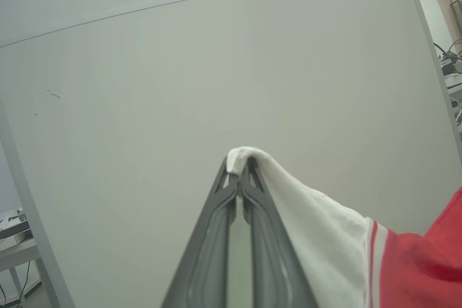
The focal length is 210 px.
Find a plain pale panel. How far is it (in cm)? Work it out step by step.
Location: (213, 85)
Edge pixels: (22, 166), (435, 49)
Apparent size = √((435 - 22)² + (166 - 49)²) = 429 px
Physical size ≈ 116.3 cm
Distance from the camera = focal length × physical size / apparent size = 210 × 116.3 / 429 = 56.9 cm
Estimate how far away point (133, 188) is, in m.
0.497
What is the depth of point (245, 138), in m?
0.530
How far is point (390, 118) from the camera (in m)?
0.576
